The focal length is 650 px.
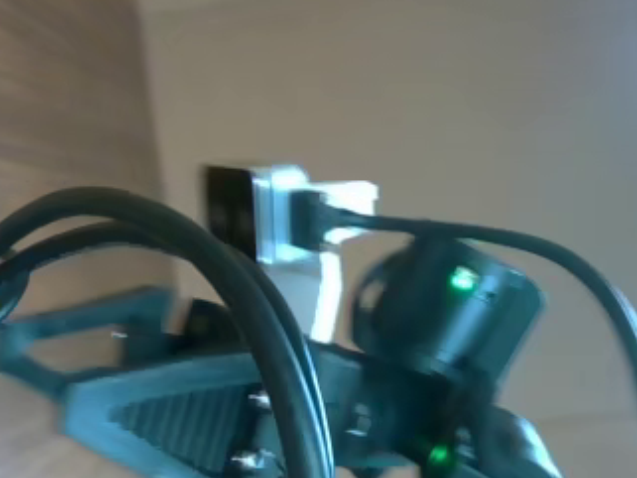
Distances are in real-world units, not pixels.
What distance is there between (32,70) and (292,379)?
600mm

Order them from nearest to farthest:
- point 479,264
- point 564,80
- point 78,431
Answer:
point 78,431, point 479,264, point 564,80

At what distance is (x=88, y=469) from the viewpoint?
60.2 centimetres

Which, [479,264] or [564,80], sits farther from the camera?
[564,80]

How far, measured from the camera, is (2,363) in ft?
0.748

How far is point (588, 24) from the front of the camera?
32.11 inches

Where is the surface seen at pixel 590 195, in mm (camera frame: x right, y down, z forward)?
(348, -55, 827)

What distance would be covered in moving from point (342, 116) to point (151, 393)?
27.65 inches

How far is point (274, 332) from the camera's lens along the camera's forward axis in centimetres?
8.9

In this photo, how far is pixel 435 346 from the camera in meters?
0.291

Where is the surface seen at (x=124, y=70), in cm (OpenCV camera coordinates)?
(-23.9, -20.6, 80.4)

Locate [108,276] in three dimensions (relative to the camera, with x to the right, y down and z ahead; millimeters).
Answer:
(-227, 41, 693)

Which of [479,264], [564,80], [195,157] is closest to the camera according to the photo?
[479,264]

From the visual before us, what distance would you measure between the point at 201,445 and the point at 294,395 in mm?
127

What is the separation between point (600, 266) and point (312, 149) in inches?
15.92

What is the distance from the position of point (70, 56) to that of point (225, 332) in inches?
20.50

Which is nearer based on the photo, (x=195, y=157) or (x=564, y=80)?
(x=564, y=80)

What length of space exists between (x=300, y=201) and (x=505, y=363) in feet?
0.424

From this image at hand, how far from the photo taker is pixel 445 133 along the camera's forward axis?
2.765 feet

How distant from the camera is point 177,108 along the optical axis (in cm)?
87.9

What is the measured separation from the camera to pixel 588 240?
2.723ft

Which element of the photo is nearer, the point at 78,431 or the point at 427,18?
the point at 78,431

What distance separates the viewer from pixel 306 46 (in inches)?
33.65
